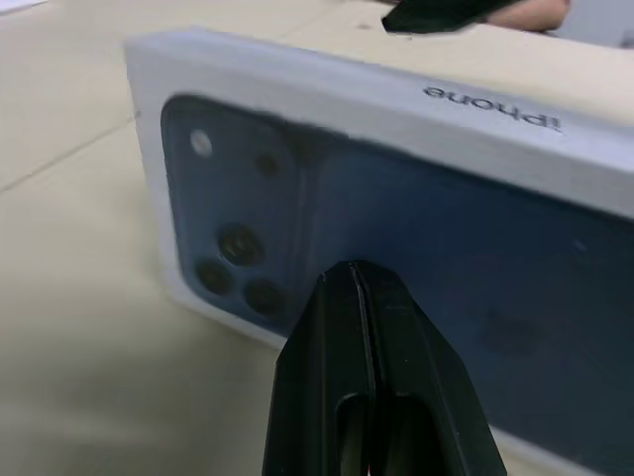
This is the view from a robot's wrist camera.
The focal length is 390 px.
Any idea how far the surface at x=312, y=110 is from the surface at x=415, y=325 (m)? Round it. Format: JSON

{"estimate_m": 0.05}

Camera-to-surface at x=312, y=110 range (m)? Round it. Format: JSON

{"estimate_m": 0.08}

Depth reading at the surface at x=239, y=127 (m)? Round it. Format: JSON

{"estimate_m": 0.09}

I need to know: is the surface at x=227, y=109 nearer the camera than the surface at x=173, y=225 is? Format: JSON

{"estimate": true}

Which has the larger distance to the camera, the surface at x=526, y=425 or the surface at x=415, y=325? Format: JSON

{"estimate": "surface at x=526, y=425"}

